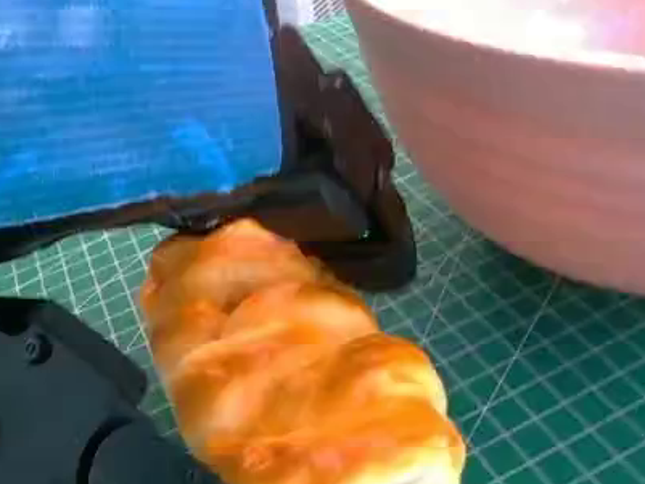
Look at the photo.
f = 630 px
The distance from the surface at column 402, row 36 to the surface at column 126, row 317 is 136 millimetres.
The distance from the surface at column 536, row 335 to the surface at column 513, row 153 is 74 millimetres.
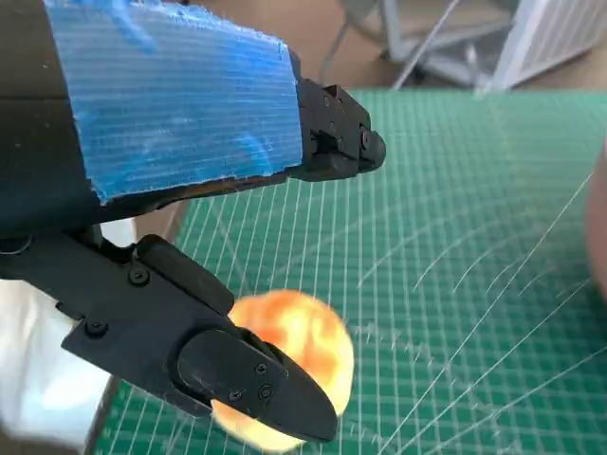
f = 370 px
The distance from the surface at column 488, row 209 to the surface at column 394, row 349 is 136 millimetres.
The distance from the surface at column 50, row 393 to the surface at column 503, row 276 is 280 millimetres.
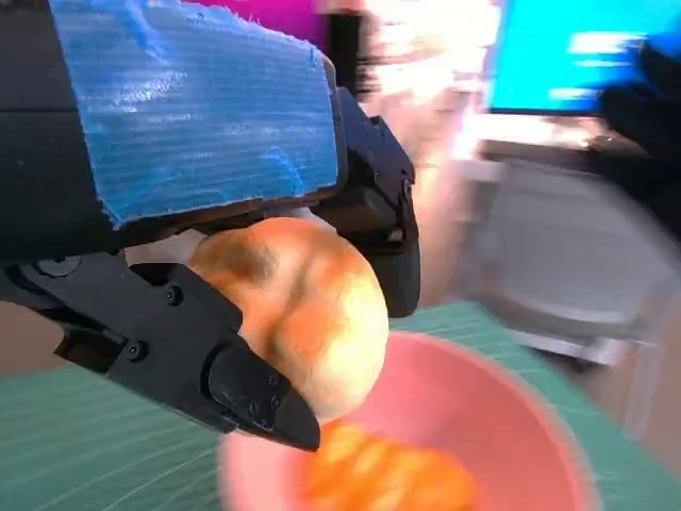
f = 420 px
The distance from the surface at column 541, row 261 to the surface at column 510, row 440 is 834 millimetres.
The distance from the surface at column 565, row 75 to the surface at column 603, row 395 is 1006 millimetres.
